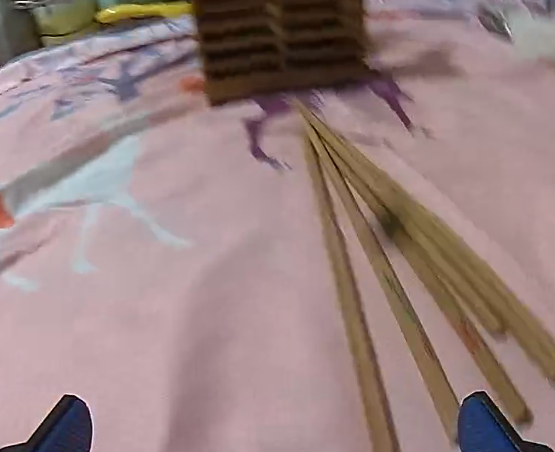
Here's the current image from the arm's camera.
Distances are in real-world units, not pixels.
the spot at pixel x=137, y=132 distance from the spot at pixel x=46, y=365: 21.8 centimetres.
the spot at pixel x=236, y=251 distance from the spot at pixel x=356, y=363: 8.7 centimetres.
the spot at pixel x=79, y=20 distance from the spot at pixel x=189, y=122: 76.7 centimetres.
viewer distance to the spot at pixel x=140, y=81: 46.3 centimetres.
closest between the spot at pixel x=46, y=365 and the spot at pixel x=189, y=122: The spot at pixel x=46, y=365.
